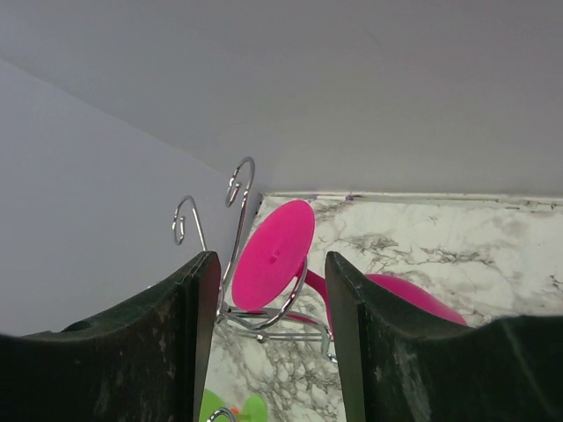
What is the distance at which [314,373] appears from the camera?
56.7 centimetres

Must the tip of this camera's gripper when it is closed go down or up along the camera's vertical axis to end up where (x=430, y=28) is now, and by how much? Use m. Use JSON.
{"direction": "up", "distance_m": 0.155}

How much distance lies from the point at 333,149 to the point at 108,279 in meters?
0.568

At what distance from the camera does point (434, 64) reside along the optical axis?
284 mm

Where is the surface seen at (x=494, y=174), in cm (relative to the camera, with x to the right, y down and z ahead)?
(25.9, -4.8, 42.1)

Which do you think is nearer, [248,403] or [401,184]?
[401,184]

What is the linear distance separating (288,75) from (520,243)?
34.3 cm

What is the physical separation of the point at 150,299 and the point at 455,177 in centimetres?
46.7

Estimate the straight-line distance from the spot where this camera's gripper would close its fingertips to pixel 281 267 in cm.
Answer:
4.2

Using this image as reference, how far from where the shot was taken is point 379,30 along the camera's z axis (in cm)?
26.9

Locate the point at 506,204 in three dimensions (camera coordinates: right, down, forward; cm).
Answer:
(29.3, -1.2, 45.0)

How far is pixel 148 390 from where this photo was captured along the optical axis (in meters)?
0.071

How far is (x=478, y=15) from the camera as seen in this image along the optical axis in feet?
0.747

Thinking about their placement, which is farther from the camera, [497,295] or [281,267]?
[497,295]

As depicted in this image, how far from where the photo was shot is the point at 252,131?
0.562m

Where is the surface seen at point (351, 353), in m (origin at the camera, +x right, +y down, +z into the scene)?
(0.017, 0.036, 0.087)

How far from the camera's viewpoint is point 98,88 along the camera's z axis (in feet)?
1.998

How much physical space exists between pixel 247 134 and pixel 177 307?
517 millimetres

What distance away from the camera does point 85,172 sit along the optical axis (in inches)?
28.17

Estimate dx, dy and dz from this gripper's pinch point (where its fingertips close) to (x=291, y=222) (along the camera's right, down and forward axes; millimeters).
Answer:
(10, -14, 57)

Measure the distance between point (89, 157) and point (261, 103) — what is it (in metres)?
0.463

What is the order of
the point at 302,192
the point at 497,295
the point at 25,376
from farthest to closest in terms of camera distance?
the point at 302,192
the point at 497,295
the point at 25,376

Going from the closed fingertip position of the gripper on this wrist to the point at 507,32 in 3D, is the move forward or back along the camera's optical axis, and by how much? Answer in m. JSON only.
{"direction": "forward", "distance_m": 0.084}

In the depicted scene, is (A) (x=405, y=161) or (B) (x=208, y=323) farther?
(A) (x=405, y=161)

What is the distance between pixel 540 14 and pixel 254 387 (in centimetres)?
67.2

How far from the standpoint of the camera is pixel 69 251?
2.315 ft

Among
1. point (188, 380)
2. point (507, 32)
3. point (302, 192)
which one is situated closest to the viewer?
point (188, 380)
